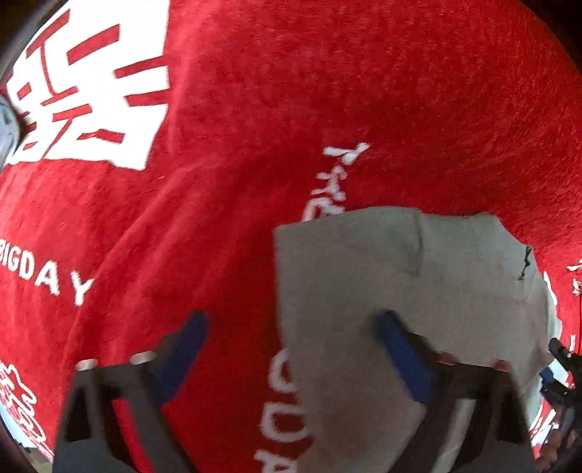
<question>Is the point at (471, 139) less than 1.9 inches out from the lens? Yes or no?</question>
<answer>No</answer>
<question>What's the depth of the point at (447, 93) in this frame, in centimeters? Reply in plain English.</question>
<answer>The point at (447, 93) appears at a camera distance of 8.5 centimeters.</answer>
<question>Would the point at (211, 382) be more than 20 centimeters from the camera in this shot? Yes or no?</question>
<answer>No</answer>
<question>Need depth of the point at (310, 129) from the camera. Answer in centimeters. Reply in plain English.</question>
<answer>From the viewpoint of this photo, the point at (310, 129) is 15.0 centimeters away.</answer>
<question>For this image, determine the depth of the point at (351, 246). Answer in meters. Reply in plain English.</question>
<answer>The camera is separated from the point at (351, 246) by 0.135 meters.</answer>
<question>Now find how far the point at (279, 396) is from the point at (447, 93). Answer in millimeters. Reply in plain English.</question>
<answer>As the crow flies, the point at (447, 93) to the point at (279, 396) is 196 millimeters.</answer>
